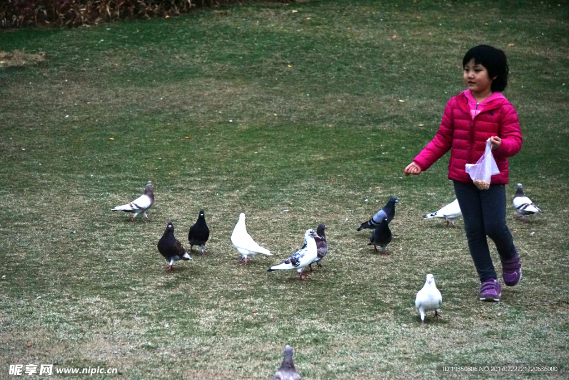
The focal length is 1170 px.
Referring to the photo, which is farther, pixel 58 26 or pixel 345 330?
pixel 58 26

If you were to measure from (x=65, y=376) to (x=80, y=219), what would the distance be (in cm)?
671

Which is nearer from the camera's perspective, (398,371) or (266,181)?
(398,371)

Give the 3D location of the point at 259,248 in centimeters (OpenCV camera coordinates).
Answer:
(-24, 55, 1105)

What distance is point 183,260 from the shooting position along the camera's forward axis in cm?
1135

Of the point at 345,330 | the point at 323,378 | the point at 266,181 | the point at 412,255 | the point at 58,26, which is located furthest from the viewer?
the point at 58,26

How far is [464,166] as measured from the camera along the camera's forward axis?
859 centimetres

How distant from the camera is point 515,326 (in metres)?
8.30

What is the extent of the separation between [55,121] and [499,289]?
14.4 m

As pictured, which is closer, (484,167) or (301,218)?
(484,167)

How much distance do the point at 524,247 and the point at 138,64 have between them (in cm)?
1655

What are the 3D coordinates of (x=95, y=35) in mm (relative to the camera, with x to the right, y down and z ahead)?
(-4732, -3875, 29453)

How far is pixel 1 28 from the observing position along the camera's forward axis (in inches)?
1196

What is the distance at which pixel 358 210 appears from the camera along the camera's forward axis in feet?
48.4

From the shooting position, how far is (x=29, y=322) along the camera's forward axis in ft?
27.7

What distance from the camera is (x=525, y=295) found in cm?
943

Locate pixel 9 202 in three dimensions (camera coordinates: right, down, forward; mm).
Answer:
(-3406, 158, 14523)

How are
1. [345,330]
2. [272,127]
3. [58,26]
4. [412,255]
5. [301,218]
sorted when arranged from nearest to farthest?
[345,330], [412,255], [301,218], [272,127], [58,26]

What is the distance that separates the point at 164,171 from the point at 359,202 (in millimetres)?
3689

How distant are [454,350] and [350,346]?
2.30ft

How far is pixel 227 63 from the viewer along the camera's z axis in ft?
89.8

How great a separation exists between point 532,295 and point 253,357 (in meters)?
2.93

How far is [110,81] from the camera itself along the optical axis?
1013 inches
